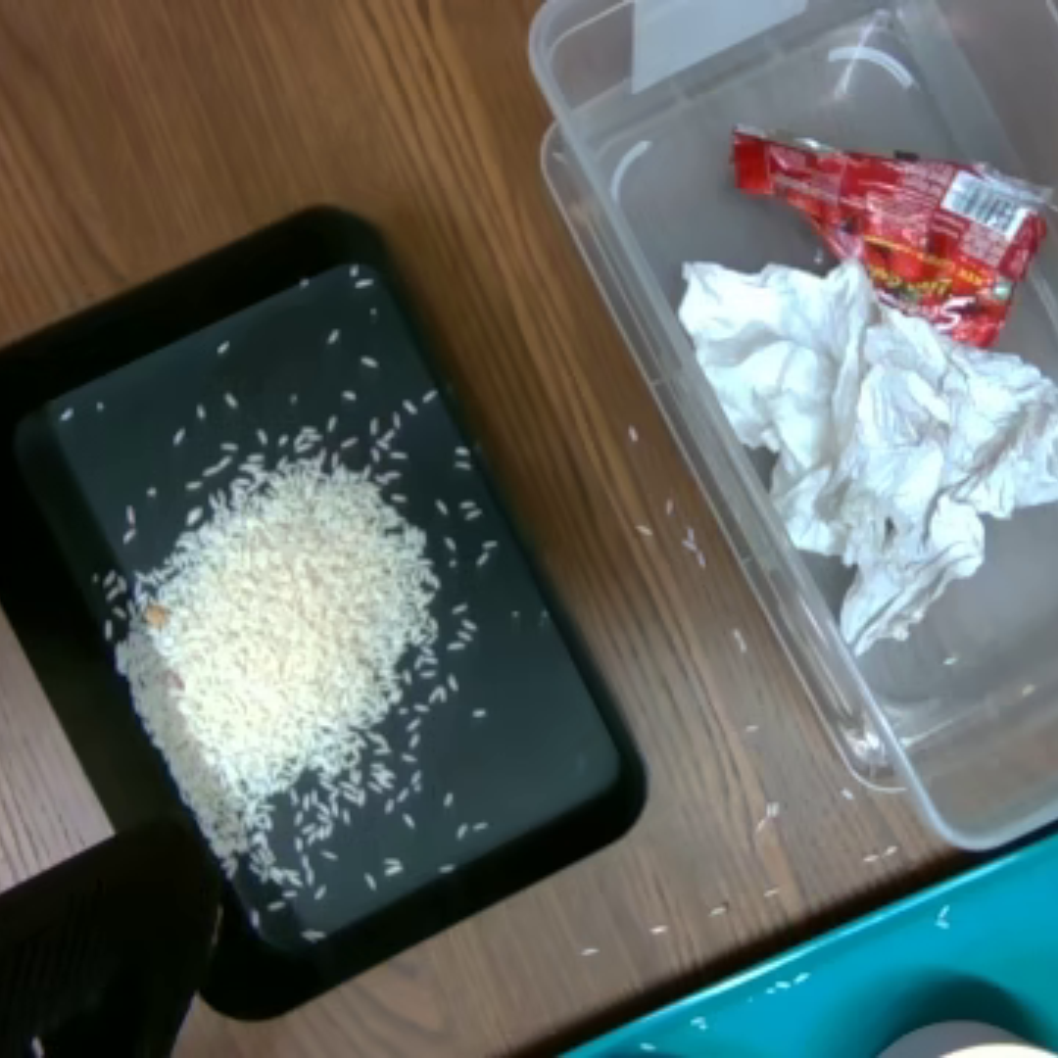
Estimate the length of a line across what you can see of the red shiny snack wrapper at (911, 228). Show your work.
Actual size ≈ 12.9 cm
Endpoints: (732, 157), (1023, 273)
Size in pixels = √((1023 - 732)² + (273 - 157)²) = 313 px
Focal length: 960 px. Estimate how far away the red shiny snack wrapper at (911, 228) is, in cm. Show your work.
Distance = focal length × actual size / size in pixels = 960 × 12.9 / 313 = 39.6 cm
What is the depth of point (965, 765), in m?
0.408
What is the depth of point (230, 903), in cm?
38.8
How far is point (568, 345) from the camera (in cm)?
41.1
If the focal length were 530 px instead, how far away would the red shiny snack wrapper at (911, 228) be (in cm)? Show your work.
Distance = focal length × actual size / size in pixels = 530 × 12.9 / 313 = 21.8 cm
